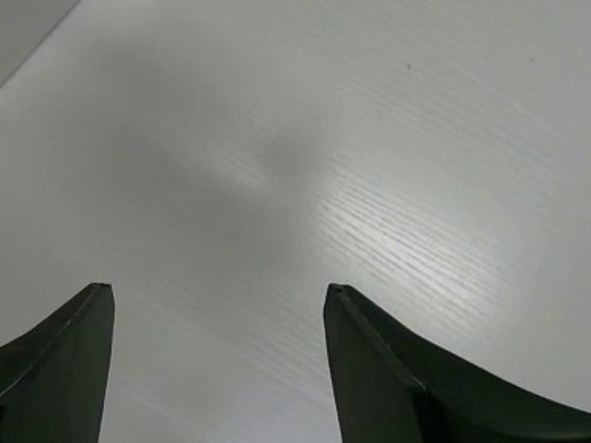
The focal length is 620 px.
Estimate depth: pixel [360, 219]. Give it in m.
0.389 m, roughly.
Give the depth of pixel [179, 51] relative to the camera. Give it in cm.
Pixel [179, 51] sits about 37.7 cm away.
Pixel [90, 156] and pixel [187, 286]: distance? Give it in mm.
Roughly 104 mm in a straight line.
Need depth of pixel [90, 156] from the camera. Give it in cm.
Depth: 38.1 cm.
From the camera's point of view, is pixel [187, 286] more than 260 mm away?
Yes
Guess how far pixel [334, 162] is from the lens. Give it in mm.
Somewhere near 385 mm.
